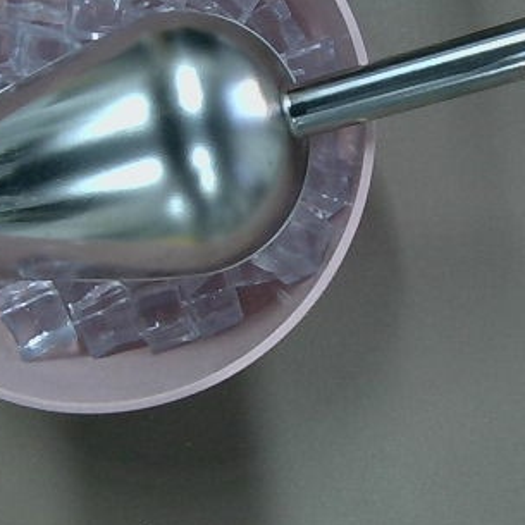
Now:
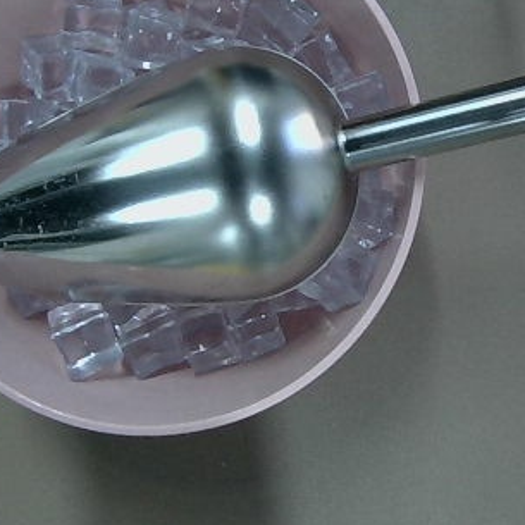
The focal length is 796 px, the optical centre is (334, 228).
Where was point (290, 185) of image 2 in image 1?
[234, 152]
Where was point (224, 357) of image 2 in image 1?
[182, 333]
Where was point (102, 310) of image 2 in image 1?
[52, 287]
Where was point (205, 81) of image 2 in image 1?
[146, 47]
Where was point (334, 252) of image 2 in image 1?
[286, 221]
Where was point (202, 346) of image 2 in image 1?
[157, 323]
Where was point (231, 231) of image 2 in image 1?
[177, 201]
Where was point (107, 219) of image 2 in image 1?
[51, 192]
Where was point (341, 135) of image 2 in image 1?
[286, 99]
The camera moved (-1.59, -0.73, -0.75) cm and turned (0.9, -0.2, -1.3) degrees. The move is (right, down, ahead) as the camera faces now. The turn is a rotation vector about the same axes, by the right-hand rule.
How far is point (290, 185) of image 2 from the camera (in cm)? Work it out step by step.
Same point in image 1: (234, 152)
Lens distortion: small
Corrected for the turn = (234, 152) rotated by (-0.9, 0.2, 1.3) degrees = (239, 162)
Parallax in x = 239 − 290 = -51 px
Pixels from centre = 239 − 334 = -95 px
Depth = (focal length × move right − pixels from centre × move ahead) ÷ parallax = (796 × (-1.59) − (-95) × (-0.75)) ÷ (-51) = (-1265.64 − 71.25) ÷ (-51) = -1336.89 ÷ (-51) = 26.2 cm
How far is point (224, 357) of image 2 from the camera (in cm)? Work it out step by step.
Same point in image 1: (182, 333)
Lens distortion: small
Corrected for the turn = (182, 333) rotated by (-0.9, 0.2, 1.3) degrees = (182, 342)
Parallax in x = 182 − 224 = -42 px
Pixels from centre = 182 − 334 = -152 px
Depth = (focal length × move right − pixels from centre × move ahead) ÷ parallax = (796 × (-1.59) − (-152) × (-0.75)) ÷ (-42) = (-1265.64 − 114) ÷ (-42) = -1379.64 ÷ (-42) = 32.8 cm
